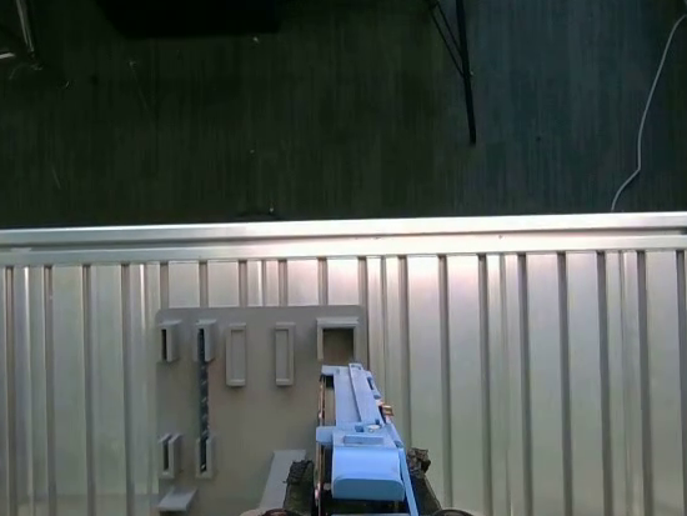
Pixel x=366, y=140 closer than 90 cm to the lens? Yes or no?
Answer:
no
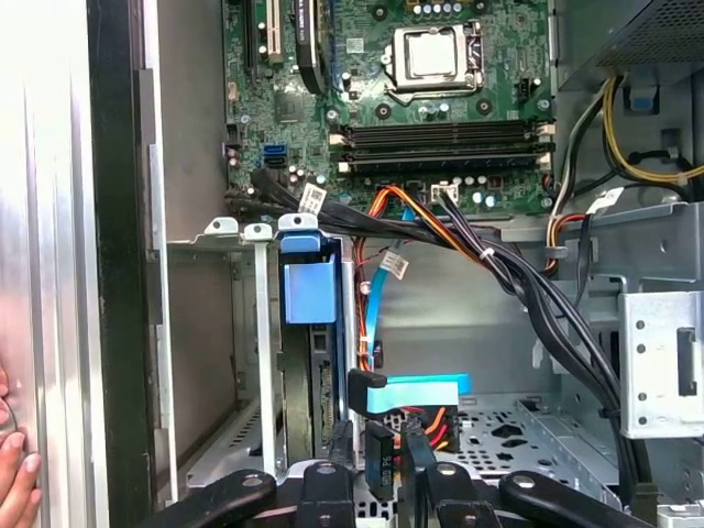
Pixel x=424, y=252 closer than 78 cm to the lens? Yes or no?
Answer:
yes
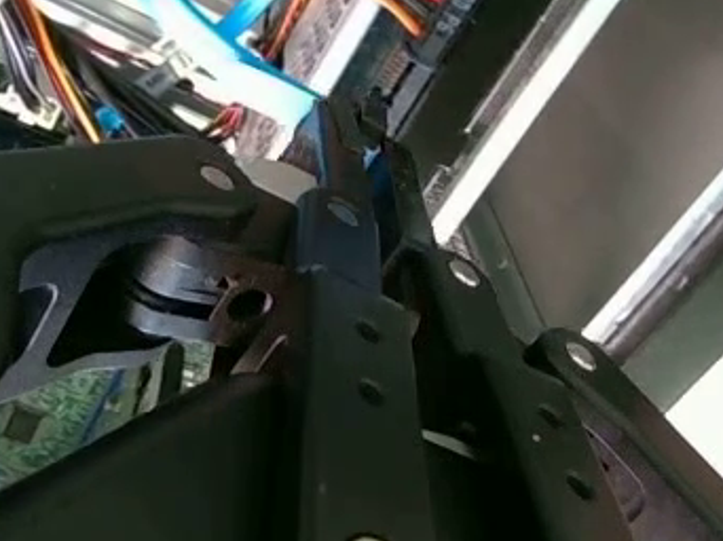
Pixel x=214, y=453 closer than 3.8 cm to the lens? Yes or no?
Answer:
no
